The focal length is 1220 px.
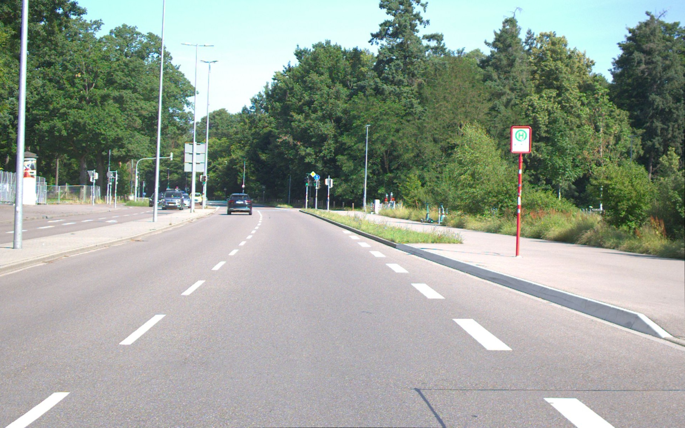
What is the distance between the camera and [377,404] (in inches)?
355

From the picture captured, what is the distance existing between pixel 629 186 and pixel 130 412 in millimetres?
33115

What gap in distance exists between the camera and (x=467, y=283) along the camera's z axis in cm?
2173

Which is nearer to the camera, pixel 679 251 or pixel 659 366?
pixel 659 366

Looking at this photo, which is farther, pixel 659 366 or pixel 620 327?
pixel 620 327

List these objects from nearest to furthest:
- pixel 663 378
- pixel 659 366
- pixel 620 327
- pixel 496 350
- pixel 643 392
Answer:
pixel 643 392
pixel 663 378
pixel 659 366
pixel 496 350
pixel 620 327

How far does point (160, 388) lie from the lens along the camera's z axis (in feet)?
31.5

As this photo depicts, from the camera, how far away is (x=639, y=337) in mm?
13878

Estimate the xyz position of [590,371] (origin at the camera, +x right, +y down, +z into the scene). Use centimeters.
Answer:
(225, 145, 1100)

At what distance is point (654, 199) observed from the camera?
131 feet

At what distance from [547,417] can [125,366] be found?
398cm

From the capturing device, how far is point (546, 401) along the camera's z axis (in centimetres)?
939

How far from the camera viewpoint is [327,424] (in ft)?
26.8

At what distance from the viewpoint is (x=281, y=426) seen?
323 inches

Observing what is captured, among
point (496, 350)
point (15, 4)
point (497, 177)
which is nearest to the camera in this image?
point (496, 350)

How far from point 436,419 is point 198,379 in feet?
8.21

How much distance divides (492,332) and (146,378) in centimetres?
498

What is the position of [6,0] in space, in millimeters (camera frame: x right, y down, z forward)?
(-15522, -9697, 56901)

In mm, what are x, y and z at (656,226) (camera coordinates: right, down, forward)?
(9208, 484, 35606)

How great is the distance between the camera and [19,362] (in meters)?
11.0

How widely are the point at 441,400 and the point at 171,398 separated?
6.78 ft

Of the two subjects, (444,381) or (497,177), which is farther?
(497,177)

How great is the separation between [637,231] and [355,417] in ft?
110
